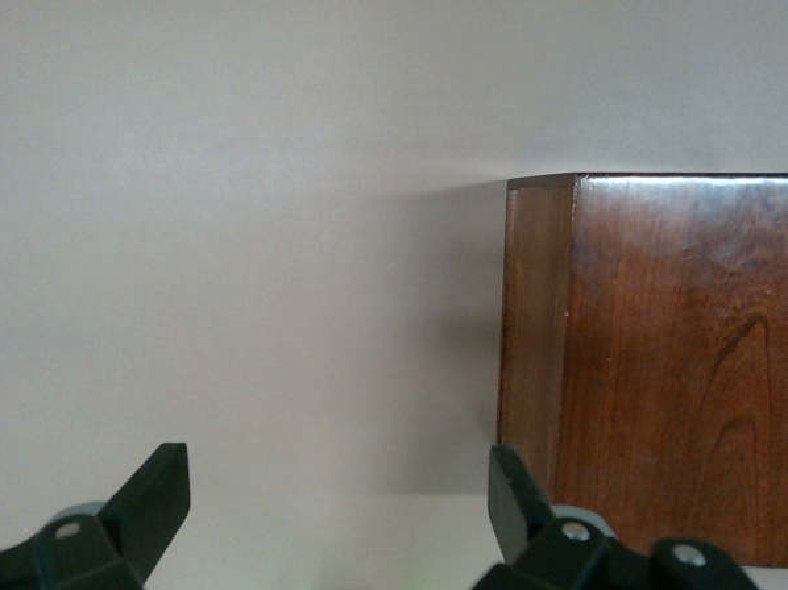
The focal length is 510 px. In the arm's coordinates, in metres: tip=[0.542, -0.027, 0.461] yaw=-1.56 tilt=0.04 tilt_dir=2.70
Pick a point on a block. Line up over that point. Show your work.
Block: at (643, 402)
Going straight down, the gripper lands at: (369, 281)
Offset right in the image ≈ 0.234 m
Offset up in the image ≈ -0.080 m
Image right, in the arm's axes = (cos(yaw), sin(yaw)) = (cos(-1.56), sin(-1.56)) = (0.011, -1.000)
Image up, in the arm's axes = (-sin(yaw), cos(yaw)) = (1.000, 0.011)
Move = offset right × image right + offset up × image up = 0.234 × (0.011, -1.000) + (-0.080) × (1.000, 0.011) = (-0.077, -0.235) m
Target = tip + move = (0.542, -0.027) + (-0.077, -0.235) = (0.465, -0.262) m
Length of the move = √((-0.077)² + (-0.235)²) = 0.247 m
Lined up already (within 0.02 m)? 0.247 ≥ 0.02, so no
